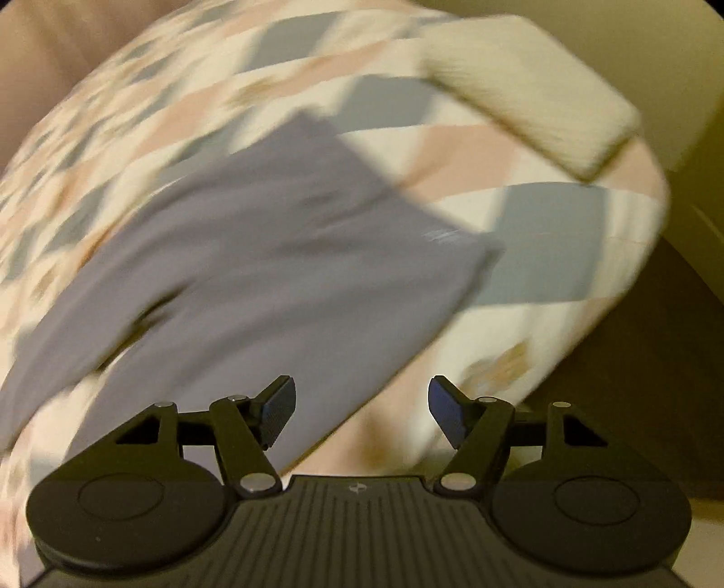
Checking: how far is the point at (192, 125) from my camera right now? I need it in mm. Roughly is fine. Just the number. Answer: 428
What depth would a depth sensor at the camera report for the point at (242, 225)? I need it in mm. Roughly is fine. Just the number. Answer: 298
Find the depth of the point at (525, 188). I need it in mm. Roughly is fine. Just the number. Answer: 289
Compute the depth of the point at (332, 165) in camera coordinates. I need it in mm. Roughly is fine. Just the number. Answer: 327
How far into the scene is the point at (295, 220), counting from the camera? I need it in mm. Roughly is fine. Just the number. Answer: 284
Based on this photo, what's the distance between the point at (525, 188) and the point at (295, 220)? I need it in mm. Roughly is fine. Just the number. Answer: 222
